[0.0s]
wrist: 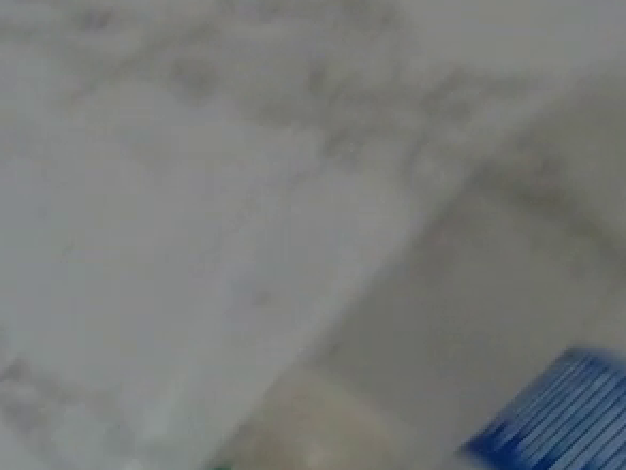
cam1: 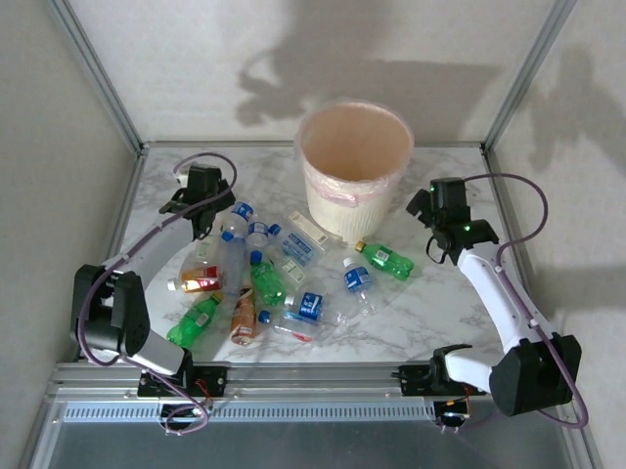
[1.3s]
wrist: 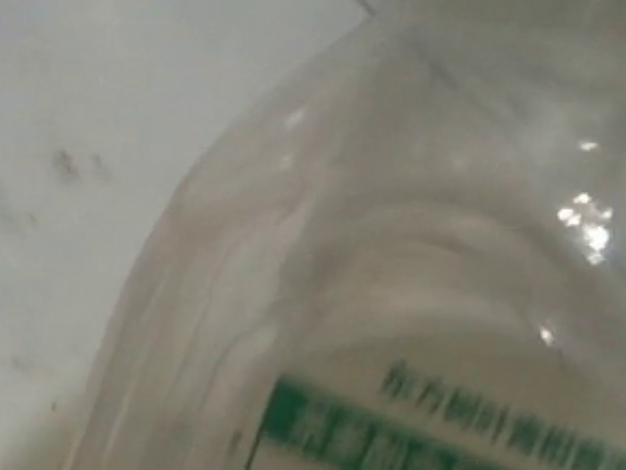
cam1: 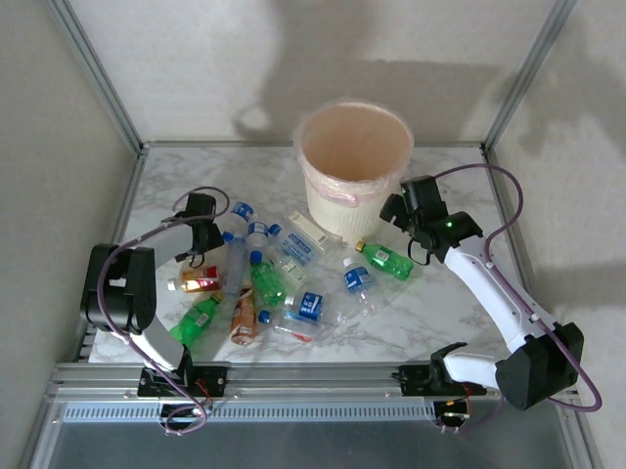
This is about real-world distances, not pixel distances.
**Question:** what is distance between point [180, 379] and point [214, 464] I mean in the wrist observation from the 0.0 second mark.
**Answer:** 2.5 cm

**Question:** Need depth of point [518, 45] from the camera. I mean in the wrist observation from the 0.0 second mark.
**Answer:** 28.0 cm

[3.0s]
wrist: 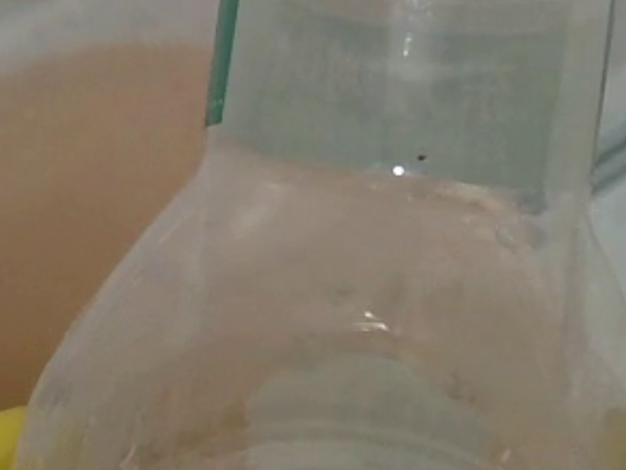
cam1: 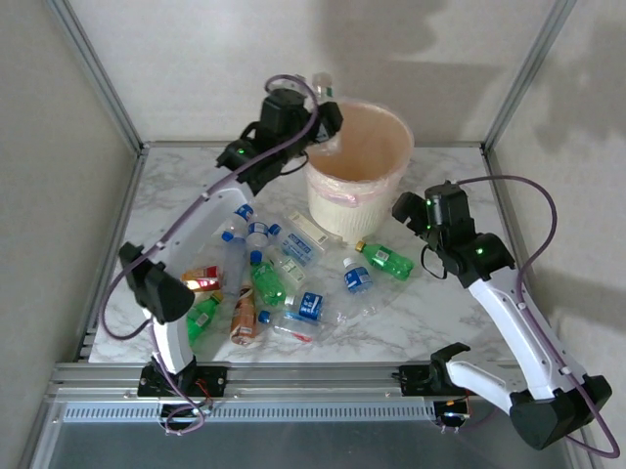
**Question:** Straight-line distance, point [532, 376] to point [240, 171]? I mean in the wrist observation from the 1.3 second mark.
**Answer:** 5.1 cm

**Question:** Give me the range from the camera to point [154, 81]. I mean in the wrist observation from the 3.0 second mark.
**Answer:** 25.8 cm

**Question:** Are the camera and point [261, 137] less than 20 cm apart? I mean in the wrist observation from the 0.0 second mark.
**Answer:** no

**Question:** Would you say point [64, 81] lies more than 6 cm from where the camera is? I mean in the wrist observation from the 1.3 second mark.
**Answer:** yes

